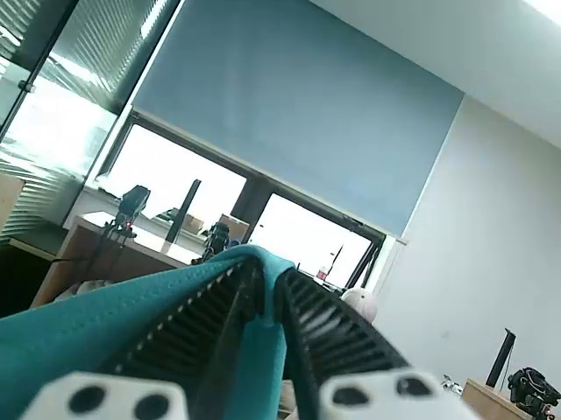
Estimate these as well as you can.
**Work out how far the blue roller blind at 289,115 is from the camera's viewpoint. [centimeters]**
243.9cm.

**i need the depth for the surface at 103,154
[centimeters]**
231.1cm.

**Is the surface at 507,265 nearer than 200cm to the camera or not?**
No.

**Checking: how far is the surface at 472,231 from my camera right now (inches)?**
105.3in.

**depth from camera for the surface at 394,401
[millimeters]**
73mm.

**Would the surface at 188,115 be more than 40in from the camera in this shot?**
Yes.

